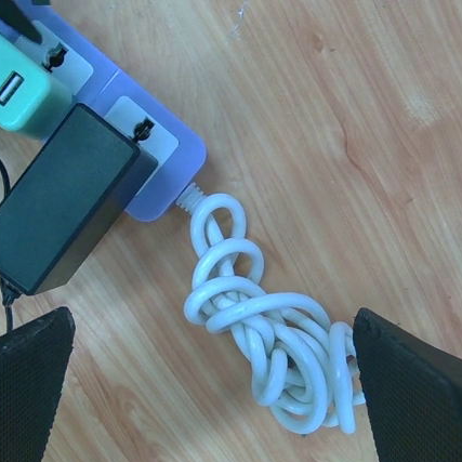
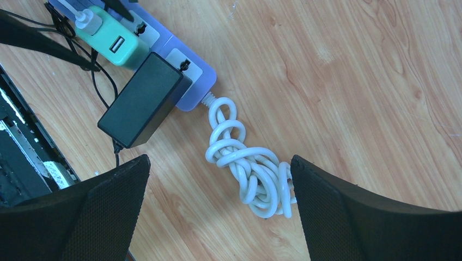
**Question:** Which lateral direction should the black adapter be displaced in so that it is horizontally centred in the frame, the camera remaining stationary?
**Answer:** right

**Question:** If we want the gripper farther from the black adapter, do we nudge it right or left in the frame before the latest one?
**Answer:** right

